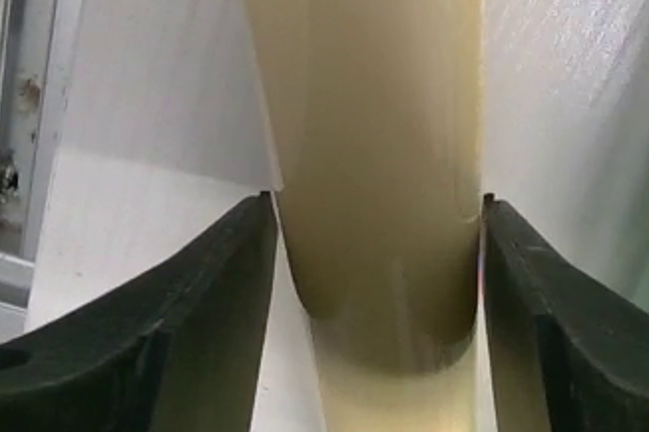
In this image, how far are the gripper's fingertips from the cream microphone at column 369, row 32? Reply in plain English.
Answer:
56 millimetres away.
